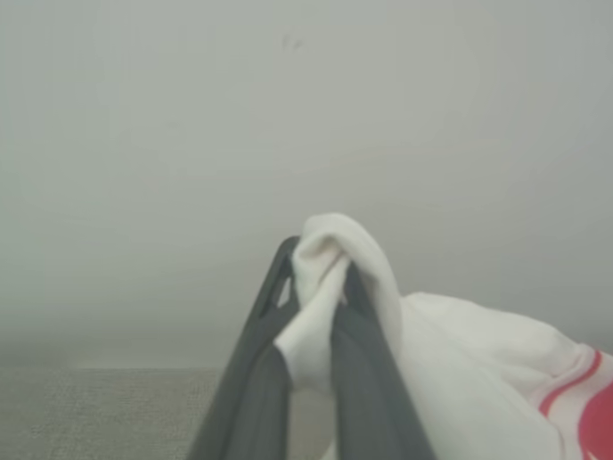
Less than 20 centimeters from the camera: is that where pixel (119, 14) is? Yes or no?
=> no
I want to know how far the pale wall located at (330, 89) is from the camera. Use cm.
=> about 42.7 centimeters
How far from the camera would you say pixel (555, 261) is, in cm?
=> about 53.1 centimeters
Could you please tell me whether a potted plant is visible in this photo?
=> No, there isn't one.
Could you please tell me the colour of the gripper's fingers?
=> The gripper's fingers are dark grey.
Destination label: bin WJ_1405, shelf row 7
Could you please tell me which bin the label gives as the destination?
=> WJ_1405
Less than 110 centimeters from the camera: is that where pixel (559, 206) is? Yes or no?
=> yes
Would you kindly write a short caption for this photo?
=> Gripper holding up a piece of fabric
